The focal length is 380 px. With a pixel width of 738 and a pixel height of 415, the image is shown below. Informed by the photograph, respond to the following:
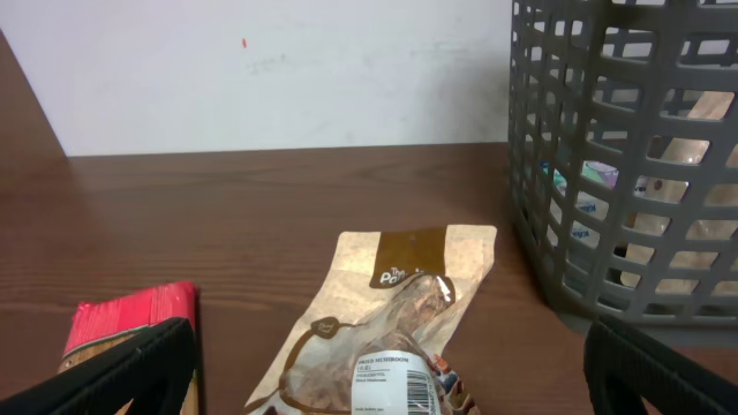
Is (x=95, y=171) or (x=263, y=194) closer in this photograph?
(x=263, y=194)

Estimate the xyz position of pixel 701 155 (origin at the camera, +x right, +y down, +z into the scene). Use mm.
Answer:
(162, -26, 181)

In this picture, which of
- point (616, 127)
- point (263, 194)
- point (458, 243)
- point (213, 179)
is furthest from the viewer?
point (213, 179)

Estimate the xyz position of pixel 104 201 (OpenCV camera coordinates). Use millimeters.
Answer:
(-369, -10, 512)

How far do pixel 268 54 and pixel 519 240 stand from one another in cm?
43.6

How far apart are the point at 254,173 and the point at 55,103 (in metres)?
0.364

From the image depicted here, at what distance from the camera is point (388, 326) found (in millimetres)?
263

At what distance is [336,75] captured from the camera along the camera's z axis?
56.7 centimetres

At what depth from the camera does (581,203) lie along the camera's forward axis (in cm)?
23.9

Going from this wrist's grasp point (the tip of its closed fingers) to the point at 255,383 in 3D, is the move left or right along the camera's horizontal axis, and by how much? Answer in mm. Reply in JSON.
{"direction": "left", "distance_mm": 83}

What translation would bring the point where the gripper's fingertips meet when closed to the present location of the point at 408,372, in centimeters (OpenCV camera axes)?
(2.2, 5.9, 11.5)

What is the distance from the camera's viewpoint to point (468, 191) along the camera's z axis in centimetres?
48.5

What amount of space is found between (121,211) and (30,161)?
263 millimetres

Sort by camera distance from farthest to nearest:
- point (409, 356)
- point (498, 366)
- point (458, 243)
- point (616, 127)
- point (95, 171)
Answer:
point (95, 171)
point (458, 243)
point (498, 366)
point (409, 356)
point (616, 127)

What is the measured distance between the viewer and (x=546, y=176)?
278 mm

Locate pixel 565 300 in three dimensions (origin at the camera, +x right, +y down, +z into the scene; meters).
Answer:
(0.147, 0.070, 0.282)

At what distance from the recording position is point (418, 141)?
24.38 inches

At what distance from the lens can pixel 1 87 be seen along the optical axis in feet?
1.811

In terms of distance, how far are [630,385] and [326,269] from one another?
320mm

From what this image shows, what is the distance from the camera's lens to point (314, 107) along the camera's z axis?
59.5 centimetres

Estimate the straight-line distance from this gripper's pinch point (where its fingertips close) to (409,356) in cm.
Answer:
13.6

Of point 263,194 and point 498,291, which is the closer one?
point 498,291

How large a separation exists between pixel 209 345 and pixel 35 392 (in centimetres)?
26.0

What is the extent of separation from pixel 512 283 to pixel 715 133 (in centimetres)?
20.5

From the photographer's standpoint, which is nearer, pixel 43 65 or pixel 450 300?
pixel 450 300

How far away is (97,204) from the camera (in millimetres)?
503

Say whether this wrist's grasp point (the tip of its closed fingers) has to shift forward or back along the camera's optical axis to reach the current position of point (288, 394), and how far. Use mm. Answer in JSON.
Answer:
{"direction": "forward", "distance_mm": 138}
